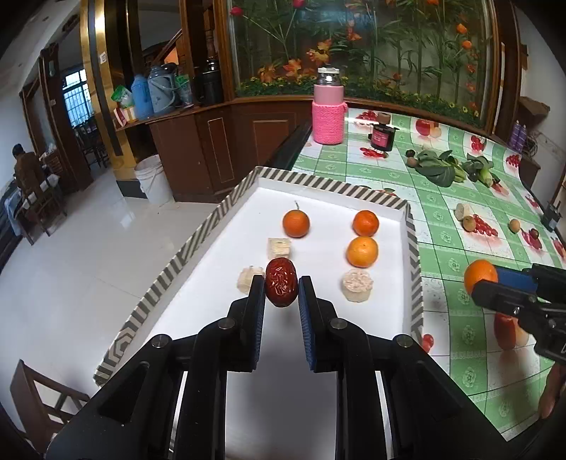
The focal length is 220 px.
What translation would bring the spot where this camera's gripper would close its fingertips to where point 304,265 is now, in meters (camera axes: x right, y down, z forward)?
(0.026, 0.001, 0.096)

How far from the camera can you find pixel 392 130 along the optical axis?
43.4cm

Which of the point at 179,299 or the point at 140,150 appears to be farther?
the point at 140,150

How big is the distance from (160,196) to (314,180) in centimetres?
171.6

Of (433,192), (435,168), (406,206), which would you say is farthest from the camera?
(435,168)

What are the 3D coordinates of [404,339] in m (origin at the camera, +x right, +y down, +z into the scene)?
(0.046, 0.040, 0.065)

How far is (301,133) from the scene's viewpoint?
53.6 centimetres

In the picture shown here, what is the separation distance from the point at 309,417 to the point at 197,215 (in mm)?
1562

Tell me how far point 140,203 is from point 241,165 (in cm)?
104.8

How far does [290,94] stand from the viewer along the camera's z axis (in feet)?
3.705

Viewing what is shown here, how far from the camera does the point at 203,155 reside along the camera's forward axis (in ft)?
4.402

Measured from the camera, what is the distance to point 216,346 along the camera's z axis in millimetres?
65

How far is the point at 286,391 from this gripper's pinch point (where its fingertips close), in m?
0.089

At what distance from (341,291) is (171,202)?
1.781 m

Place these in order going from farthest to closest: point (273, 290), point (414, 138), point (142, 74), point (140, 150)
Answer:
point (140, 150) > point (142, 74) > point (414, 138) > point (273, 290)

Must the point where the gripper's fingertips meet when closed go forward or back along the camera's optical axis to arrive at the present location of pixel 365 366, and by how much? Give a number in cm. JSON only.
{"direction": "back", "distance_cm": 7.5}

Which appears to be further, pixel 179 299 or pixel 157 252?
pixel 157 252

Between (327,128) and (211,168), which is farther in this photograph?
(211,168)

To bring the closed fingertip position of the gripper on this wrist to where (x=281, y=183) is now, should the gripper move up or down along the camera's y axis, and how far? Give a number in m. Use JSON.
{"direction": "up", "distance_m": 0.105}

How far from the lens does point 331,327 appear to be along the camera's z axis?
0.249 ft

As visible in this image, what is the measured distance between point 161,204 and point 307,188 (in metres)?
1.732

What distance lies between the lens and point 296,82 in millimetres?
1092

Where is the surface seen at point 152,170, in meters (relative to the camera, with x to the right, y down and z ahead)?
(-1.018, -0.486, 1.476)

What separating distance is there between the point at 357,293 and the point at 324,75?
1.453 ft

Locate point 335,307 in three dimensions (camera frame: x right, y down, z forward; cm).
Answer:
(5.1, 7.1, 18.9)

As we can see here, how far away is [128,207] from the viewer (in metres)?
1.694

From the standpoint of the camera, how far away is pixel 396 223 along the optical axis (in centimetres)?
27.3
